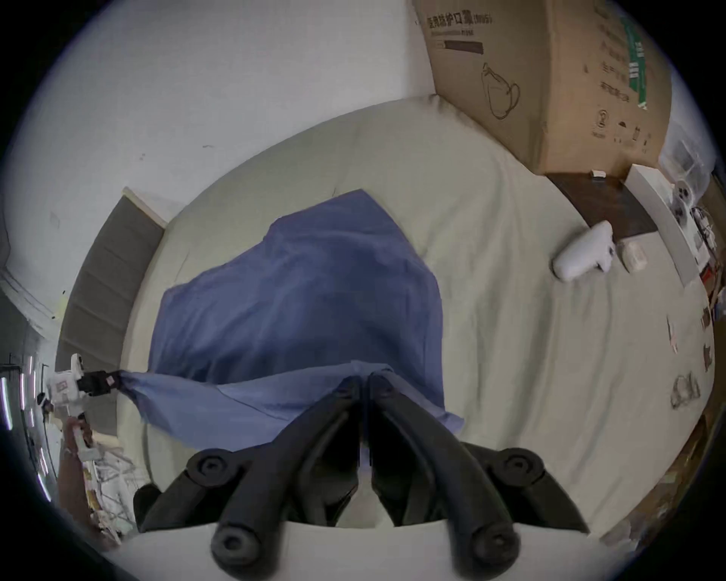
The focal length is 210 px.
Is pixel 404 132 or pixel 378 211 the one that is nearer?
pixel 378 211

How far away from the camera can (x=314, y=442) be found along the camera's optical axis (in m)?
0.056

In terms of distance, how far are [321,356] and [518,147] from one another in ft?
1.636

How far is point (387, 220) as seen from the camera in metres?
0.294

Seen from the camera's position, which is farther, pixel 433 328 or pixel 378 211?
pixel 378 211

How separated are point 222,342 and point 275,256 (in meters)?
0.166

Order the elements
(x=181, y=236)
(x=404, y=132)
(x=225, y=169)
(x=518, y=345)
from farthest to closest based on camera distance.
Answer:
(x=225, y=169) → (x=181, y=236) → (x=404, y=132) → (x=518, y=345)

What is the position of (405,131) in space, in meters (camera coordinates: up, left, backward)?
(0.389, -0.103, -0.423)

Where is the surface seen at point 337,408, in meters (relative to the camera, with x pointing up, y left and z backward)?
(-0.046, 0.010, -0.076)

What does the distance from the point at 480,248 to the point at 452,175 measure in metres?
0.158

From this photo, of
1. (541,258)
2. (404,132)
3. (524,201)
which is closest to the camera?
(541,258)

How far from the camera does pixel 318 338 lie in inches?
9.58

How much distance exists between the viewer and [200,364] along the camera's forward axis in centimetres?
28.9

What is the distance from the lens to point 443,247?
25.5cm

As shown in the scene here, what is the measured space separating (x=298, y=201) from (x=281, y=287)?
8.16 inches

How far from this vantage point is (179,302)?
393mm

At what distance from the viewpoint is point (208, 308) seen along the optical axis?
1.130 feet

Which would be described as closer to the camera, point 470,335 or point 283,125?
point 470,335

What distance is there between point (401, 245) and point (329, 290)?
0.106 m

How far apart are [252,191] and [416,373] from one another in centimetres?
60.8

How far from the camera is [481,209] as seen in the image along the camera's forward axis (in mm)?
263

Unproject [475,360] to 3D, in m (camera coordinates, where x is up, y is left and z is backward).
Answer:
(-0.069, -0.112, -0.188)

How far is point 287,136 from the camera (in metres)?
0.680
